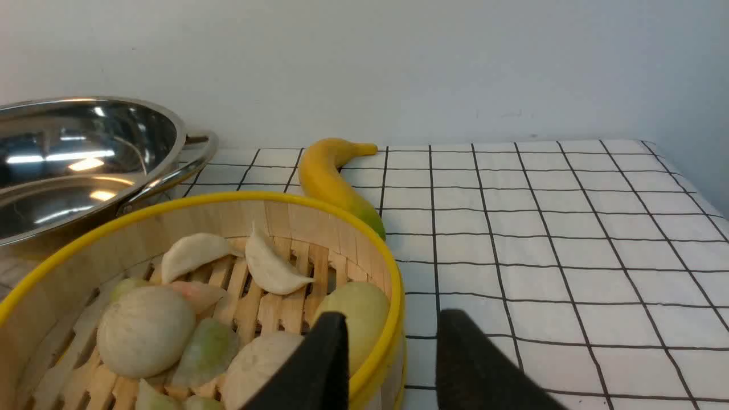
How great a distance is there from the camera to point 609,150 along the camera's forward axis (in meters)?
0.553

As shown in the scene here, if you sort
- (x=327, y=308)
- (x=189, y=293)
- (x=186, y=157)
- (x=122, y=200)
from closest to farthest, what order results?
(x=327, y=308) → (x=189, y=293) → (x=122, y=200) → (x=186, y=157)

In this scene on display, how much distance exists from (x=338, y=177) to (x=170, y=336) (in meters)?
0.225

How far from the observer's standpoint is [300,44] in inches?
20.65

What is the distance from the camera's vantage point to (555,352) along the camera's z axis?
0.327 meters

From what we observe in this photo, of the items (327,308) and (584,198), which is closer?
(327,308)

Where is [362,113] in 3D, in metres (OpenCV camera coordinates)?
(-0.014, -0.111, 0.563)

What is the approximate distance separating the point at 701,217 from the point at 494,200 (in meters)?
0.174

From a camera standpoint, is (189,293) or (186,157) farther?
(186,157)

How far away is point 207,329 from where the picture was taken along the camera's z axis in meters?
0.298

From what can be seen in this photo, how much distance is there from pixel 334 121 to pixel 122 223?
0.275 metres

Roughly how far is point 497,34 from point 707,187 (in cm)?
32.2

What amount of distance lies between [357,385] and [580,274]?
0.234m

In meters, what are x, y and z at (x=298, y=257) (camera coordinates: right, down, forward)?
(-0.056, 0.031, 0.373)

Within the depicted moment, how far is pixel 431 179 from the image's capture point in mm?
514

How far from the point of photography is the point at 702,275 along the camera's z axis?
0.383 meters

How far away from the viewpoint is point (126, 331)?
26.8 cm

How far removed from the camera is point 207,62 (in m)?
0.535

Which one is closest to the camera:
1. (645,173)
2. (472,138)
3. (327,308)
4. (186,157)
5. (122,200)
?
(327,308)

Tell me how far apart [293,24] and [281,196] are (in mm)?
228

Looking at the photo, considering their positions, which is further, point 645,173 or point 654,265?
point 645,173

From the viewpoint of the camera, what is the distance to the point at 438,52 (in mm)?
527

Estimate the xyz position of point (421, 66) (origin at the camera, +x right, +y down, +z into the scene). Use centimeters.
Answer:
(4.7, -15.3, 53.5)
